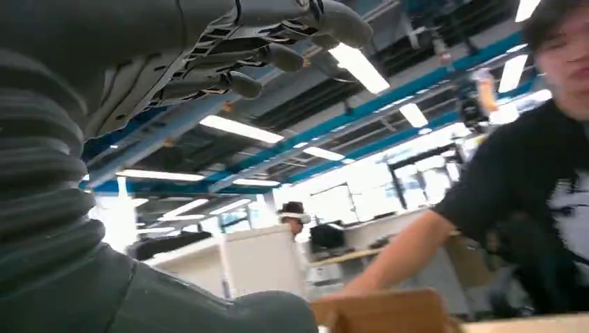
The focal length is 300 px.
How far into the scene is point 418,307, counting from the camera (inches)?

9.6 inches

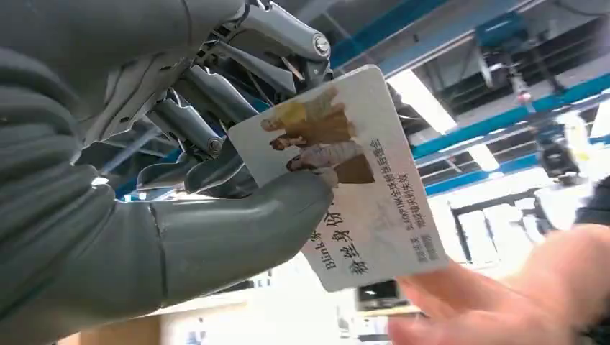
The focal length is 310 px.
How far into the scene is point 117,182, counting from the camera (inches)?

159.4 inches

